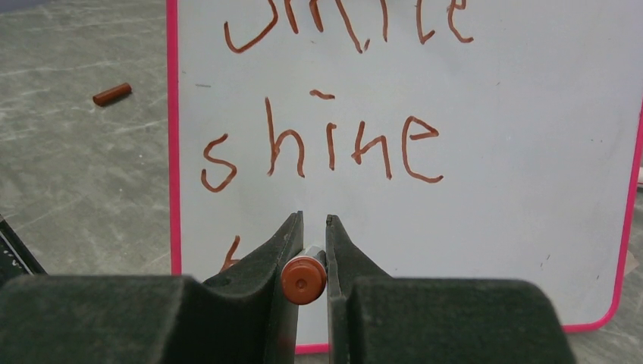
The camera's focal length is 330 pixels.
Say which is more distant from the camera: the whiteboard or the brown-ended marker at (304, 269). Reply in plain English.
Checking the whiteboard against the brown-ended marker at (304, 269), the farther from the camera turns out to be the whiteboard.
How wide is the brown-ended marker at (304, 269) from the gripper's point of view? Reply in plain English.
The brown-ended marker at (304, 269) is approximately 0.012m in width.
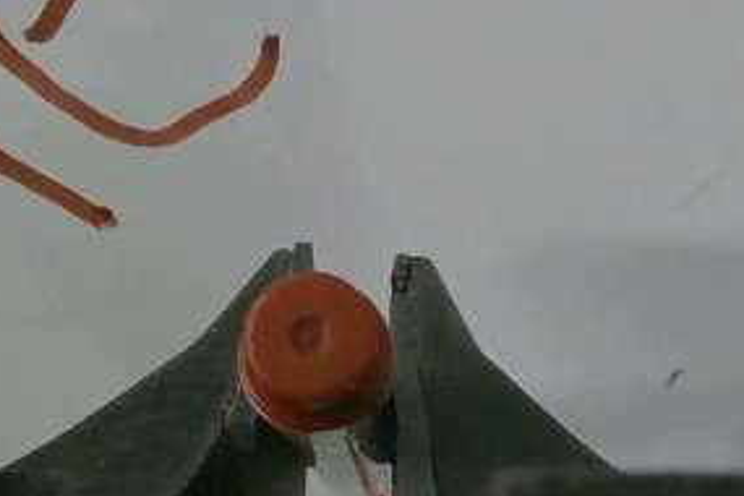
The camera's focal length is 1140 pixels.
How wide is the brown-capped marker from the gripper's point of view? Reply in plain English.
The brown-capped marker is approximately 0.013m in width.
